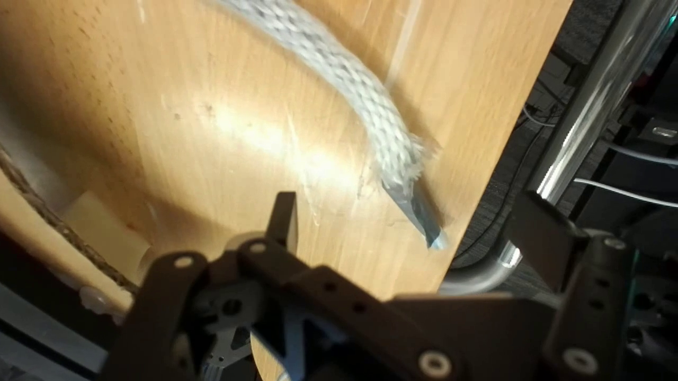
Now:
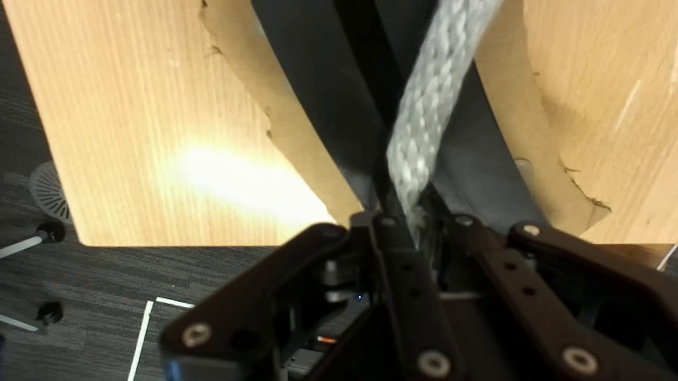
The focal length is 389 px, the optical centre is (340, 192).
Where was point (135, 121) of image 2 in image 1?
out of view
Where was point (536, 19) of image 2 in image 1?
[155, 150]
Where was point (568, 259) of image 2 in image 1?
on the gripper
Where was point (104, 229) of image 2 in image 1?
out of view
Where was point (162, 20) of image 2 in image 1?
out of view
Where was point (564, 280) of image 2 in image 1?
on the gripper
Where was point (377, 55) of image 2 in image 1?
out of view
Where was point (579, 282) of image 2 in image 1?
on the gripper
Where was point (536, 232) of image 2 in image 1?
on the gripper
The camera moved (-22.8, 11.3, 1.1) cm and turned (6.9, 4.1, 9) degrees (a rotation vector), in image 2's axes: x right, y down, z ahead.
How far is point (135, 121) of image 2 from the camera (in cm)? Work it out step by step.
Same point in image 1: out of view, so can't triangulate
Depth ≈ 21.5 cm
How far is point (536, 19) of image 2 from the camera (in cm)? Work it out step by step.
Same point in image 1: (155, 150)
Lens distortion: small
Corrected for the turn = (155, 150) rotated by (-6.9, -4.1, -9) degrees = (119, 229)
Shift in x = 119 − 536 = -417 px
Pixels from centre = 119 − 340 = -221 px
Depth = (focal length × move right − pixels from centre × move ahead) ÷ shift = (389 × (-22.8) − (-221) × 1.1) ÷ (-417) = (-8869.2 − (-243.1)) ÷ (-417) = -8626.1 ÷ (-417) = 20.7 cm
